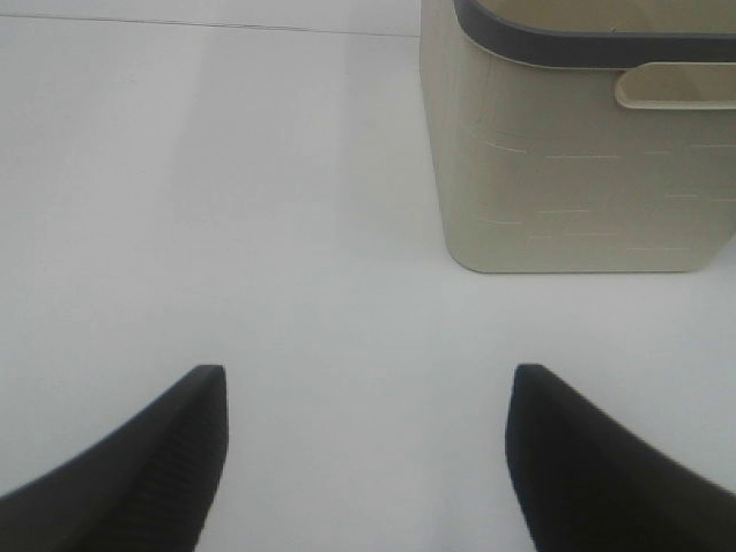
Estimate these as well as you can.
Prompt: How far away from the viewer does the beige bin seen at (575, 173) sit?
Response: About 375 mm

Prompt: Which object has the greater depth, the point at (177, 411) or the bare white table seen at (229, 173)?
Response: The bare white table seen at (229, 173)

Prompt: Need the closer of the point at (715, 500) and the point at (409, 530) to the camera.
Response: The point at (715, 500)

Prompt: The point at (660, 239) to the beige bin seen at (575, 173), how far?
Response: About 115 mm

Prompt: please estimate depth for the point at (649, 224)
Response: About 425 mm

